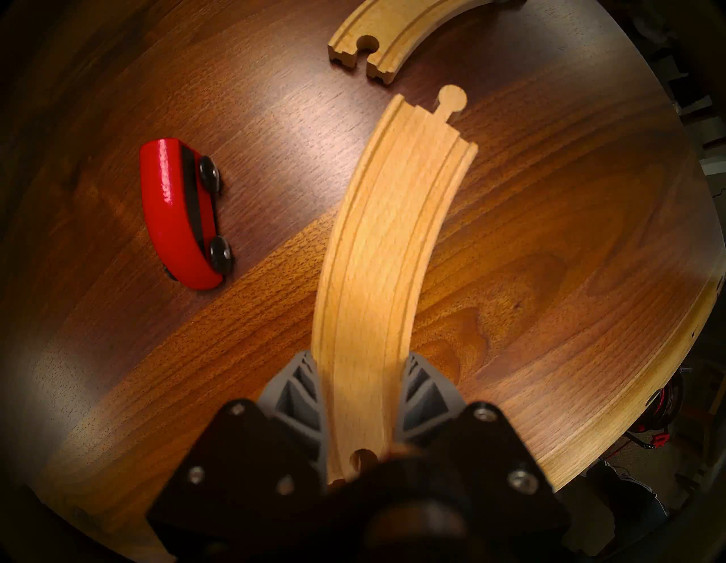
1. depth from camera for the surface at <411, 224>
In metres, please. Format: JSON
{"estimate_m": 0.105}
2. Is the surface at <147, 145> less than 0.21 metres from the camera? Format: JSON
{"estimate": true}
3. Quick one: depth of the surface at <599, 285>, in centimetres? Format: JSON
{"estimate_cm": 15.9}
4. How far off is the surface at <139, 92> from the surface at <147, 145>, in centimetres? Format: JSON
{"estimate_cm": 7.9}
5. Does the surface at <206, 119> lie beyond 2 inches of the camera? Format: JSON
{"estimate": true}
